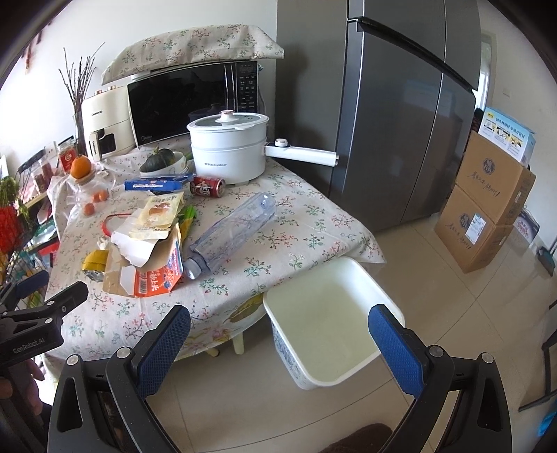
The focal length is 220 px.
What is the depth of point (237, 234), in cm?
40.6
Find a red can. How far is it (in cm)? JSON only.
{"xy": [202, 186], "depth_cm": 51.1}
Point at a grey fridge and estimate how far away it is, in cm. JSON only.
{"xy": [376, 81], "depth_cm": 40.4}
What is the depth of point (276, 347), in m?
0.519
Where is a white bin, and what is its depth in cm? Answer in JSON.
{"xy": [318, 312], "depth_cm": 54.9}
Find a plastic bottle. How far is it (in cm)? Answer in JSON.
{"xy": [219, 243], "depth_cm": 36.1}
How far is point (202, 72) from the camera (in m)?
0.489
